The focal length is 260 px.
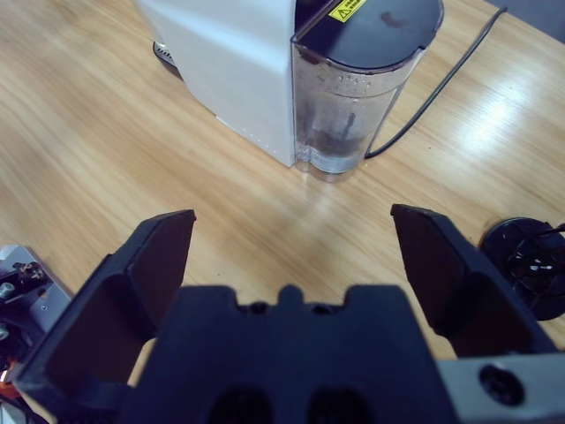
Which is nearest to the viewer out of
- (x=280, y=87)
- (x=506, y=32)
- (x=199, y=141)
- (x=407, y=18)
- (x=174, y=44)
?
(x=407, y=18)

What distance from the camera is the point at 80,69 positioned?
0.378m

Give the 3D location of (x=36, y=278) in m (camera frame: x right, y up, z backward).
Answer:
(-0.273, -0.059, -0.276)

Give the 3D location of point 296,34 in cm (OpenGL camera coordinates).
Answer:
(0.4, 12.0, -16.5)

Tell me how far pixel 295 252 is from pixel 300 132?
0.419ft

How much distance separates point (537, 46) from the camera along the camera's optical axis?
36.8 cm

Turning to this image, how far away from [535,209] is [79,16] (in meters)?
0.718

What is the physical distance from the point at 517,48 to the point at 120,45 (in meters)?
0.588

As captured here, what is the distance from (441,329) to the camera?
8.9 cm

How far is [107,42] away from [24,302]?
380 millimetres

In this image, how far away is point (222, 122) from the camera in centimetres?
34.7

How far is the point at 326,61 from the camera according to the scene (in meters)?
0.161

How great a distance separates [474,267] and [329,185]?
25.0 cm

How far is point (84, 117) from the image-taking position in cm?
35.4

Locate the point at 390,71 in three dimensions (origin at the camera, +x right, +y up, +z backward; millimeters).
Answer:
(61, 93, -159)

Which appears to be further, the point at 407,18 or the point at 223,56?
the point at 223,56

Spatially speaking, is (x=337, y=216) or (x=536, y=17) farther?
(x=536, y=17)

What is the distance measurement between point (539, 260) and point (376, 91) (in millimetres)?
264

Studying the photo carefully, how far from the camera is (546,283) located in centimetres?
26.9

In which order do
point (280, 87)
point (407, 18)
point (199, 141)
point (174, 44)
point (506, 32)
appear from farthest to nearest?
point (506, 32)
point (199, 141)
point (174, 44)
point (280, 87)
point (407, 18)

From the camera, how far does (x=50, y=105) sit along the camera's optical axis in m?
0.361

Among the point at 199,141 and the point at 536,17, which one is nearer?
the point at 199,141

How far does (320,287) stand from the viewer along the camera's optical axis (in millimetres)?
286
